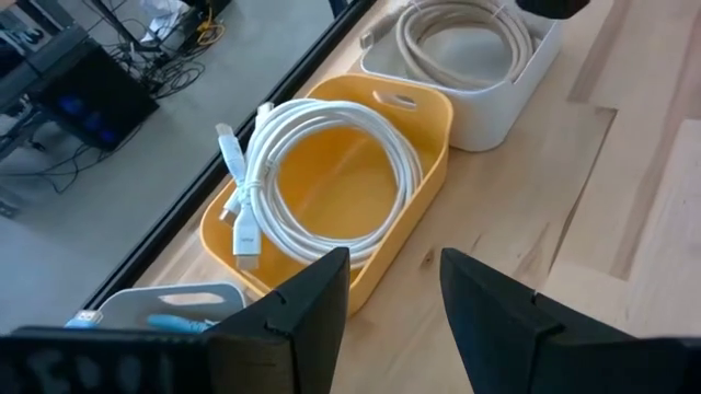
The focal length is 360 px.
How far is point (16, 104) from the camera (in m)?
2.069
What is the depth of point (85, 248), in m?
1.833
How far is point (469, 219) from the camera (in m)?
0.306
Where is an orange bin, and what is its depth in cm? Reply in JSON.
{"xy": [336, 178], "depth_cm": 37.9}
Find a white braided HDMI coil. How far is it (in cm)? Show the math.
Location: (308, 115)
Edges: (233, 176), (416, 189)
Size in pixels = √((416 − 233)² + (189 − 176)²) = 183 px
Physical size ≈ 15.0 cm
Distance = focal length × physical size / size in pixels = 360 × 15.0 / 183 = 29.5 cm
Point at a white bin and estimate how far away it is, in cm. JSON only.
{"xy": [463, 49], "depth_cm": 40.7}
